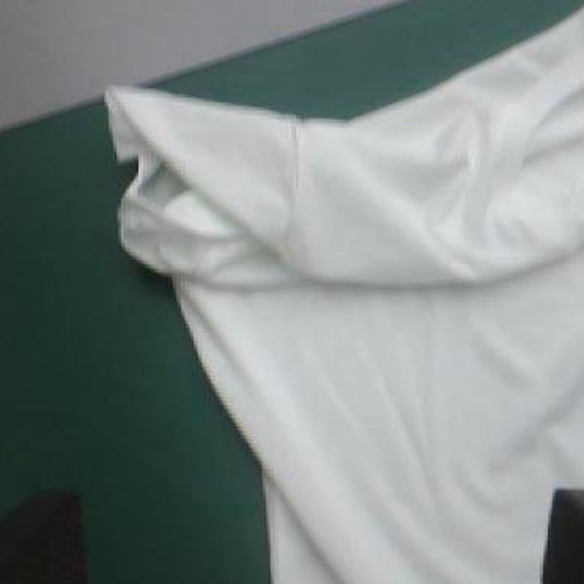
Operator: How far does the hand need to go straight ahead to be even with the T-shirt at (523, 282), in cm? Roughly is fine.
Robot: 35
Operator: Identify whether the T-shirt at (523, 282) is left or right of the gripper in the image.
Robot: right
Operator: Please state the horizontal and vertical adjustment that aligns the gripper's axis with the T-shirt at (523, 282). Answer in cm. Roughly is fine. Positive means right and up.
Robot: 13, -6
